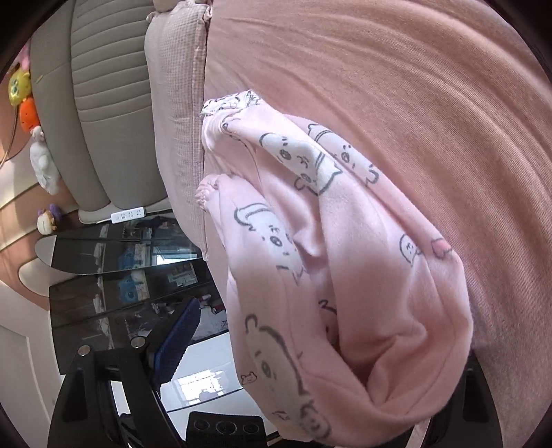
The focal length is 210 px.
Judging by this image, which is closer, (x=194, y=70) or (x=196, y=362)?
(x=194, y=70)

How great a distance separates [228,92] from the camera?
183 mm

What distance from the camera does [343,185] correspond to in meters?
0.070

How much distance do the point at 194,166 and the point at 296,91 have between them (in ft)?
1.169

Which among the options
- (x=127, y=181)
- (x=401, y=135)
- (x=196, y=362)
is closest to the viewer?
(x=401, y=135)

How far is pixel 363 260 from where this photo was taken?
6.6 cm

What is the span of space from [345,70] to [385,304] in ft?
0.319

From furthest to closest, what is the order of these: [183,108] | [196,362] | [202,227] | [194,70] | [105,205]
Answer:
[196,362], [105,205], [202,227], [183,108], [194,70]

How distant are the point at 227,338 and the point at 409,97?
147.6 centimetres

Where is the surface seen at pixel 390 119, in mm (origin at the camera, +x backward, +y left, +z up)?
(-64, -44, 45)

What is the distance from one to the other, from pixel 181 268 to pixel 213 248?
1.149 metres

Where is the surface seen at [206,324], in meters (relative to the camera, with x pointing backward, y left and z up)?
(-1.308, 0.476, -0.591)

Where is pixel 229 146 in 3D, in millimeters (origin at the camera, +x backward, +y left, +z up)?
(-105, 25, 49)

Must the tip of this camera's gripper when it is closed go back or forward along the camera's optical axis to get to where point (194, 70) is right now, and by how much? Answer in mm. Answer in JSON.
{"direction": "forward", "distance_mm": 101}

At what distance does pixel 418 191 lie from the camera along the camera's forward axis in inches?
2.55

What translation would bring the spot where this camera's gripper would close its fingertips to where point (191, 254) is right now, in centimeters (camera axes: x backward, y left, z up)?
(-146.2, 67.7, -9.8)

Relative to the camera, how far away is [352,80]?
69 millimetres

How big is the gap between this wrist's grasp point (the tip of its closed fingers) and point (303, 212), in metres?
0.065

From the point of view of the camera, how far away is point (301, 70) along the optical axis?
91mm

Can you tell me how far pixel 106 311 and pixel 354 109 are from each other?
5.825ft

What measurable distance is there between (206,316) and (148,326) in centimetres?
45.3

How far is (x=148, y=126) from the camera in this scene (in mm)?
568

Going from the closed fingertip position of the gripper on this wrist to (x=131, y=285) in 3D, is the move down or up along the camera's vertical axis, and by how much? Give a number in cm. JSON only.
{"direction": "down", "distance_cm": 32.6}

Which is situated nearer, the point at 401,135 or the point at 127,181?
the point at 401,135

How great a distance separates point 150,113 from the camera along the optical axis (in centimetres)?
53.0

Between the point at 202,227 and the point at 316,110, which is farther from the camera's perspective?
the point at 202,227

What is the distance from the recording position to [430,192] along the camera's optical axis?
0.060 metres
